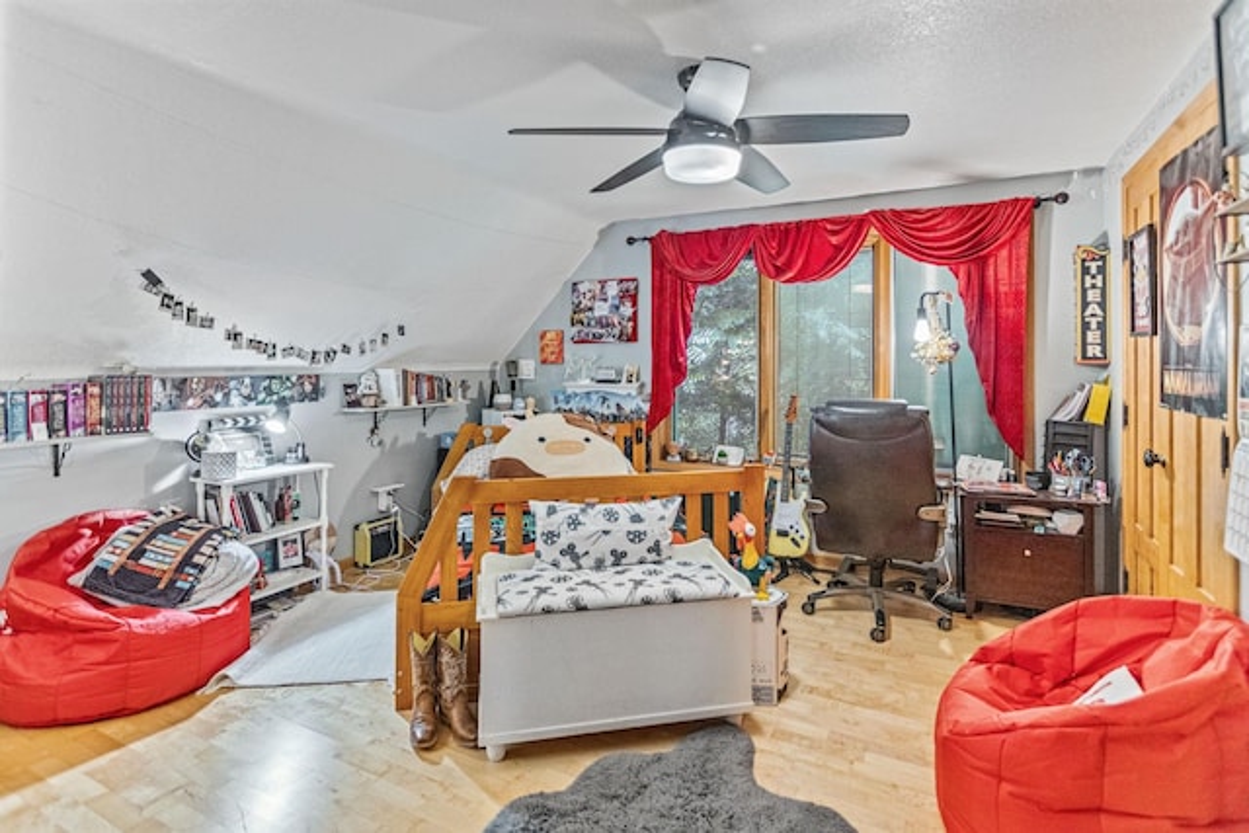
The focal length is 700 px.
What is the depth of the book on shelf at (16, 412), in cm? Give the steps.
Opposite edges: (16, 390), (16, 442)
Real span ≈ 20.6 cm
Apparent span = 442 - 390 = 52 px
Distance = focal length · real span / apparent span = 700 · 20.6 / 52 = 277.3 cm
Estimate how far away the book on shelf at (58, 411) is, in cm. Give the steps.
Opposite edges: (57, 384), (57, 438)
Real span ≈ 22.4 cm
Apparent span = 438 - 384 = 54 px
Distance = focal length · real span / apparent span = 700 · 22.4 / 54 = 290.4 cm
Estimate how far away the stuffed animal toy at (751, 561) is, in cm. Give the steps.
Opposite edges: (729, 520), (768, 597)
Real span ≈ 33.8 cm
Apparent span = √((768 - 729)² + (597 - 520)²) = 86 px
Distance = focal length · real span / apparent span = 700 · 33.8 / 86 = 275.1 cm
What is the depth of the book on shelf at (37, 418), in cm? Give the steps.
Opposite edges: (37, 389), (38, 441)
Real span ≈ 21.2 cm
Apparent span = √((38 - 37)² + (441 - 389)²) = 52 px
Distance = focal length · real span / apparent span = 700 · 21.2 / 52 = 285.4 cm
